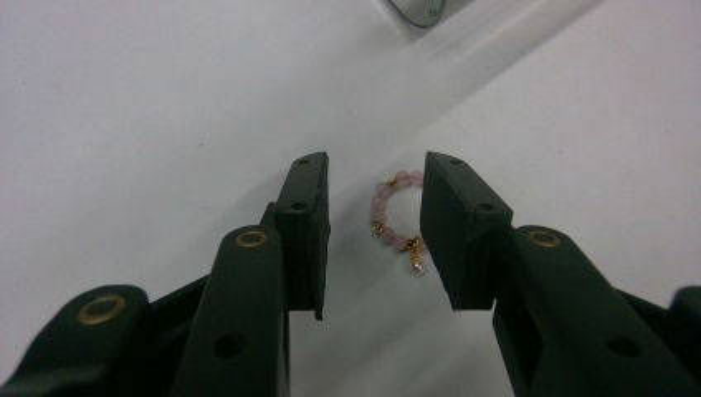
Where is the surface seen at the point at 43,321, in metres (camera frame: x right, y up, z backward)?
(-0.102, -0.041, -0.118)

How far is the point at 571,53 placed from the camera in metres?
0.123

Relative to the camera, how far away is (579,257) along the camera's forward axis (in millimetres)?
65

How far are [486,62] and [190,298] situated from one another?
0.382ft

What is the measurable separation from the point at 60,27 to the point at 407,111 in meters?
0.132

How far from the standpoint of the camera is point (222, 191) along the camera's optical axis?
121 mm

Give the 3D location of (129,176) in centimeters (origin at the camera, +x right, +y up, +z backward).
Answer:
(-7.6, 0.8, -12.4)

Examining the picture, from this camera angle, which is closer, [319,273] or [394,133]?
[319,273]

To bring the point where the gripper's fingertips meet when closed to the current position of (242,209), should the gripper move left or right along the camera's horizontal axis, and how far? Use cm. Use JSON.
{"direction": "left", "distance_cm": 4.1}

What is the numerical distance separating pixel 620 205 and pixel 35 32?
8.47 inches

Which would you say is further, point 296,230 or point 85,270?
point 85,270

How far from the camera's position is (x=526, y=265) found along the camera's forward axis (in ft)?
0.208

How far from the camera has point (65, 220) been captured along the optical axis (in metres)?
0.122

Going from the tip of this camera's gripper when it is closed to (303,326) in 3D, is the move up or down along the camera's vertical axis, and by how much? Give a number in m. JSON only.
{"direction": "down", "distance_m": 0.045}

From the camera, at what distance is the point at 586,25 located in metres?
0.124

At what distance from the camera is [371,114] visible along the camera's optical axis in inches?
4.84

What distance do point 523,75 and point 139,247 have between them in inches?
5.62

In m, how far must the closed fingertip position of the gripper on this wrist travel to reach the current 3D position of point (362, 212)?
0.014

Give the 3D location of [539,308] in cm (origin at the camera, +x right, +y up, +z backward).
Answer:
(3.0, -1.7, -5.7)

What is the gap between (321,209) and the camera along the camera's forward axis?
3.43 inches

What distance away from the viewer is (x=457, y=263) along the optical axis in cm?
8.0

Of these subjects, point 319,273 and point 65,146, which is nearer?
point 319,273

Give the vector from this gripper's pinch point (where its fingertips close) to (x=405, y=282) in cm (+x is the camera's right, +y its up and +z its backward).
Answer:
(1.3, -3.1, -0.7)

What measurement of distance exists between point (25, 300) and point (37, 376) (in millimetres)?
103

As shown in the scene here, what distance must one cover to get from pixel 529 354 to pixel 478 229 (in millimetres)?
24
